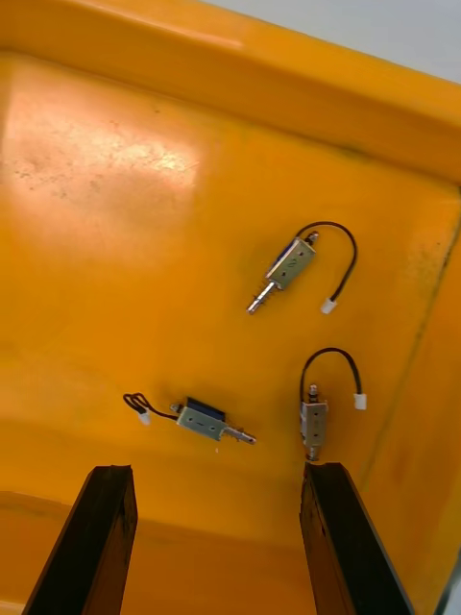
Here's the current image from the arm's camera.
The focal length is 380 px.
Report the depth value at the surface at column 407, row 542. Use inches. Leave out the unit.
8.2
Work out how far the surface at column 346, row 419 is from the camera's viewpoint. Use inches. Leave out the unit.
9.8
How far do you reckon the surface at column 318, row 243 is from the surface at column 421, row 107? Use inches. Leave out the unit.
3.6
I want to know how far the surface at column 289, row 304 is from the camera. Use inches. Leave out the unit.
9.2
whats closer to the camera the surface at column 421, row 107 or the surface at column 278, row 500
surface at column 421, row 107
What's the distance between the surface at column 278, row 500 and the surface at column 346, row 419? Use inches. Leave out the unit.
2.9
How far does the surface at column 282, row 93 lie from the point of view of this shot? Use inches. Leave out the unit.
6.7
